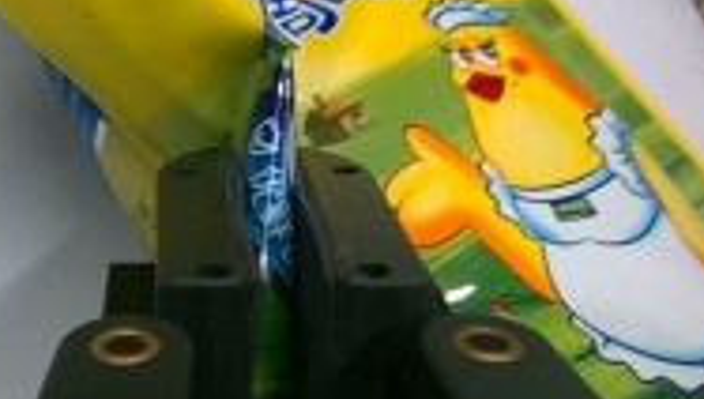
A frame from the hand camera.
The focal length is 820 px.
> is the point at x=299, y=197 closer than 2 in to the camera
(Y/N)
N
> Find the distance between the point at x=28, y=351 and the point at x=73, y=246.
approximately 0.8 in
> please estimate depth for the point at x=374, y=77
approximately 5.6 in
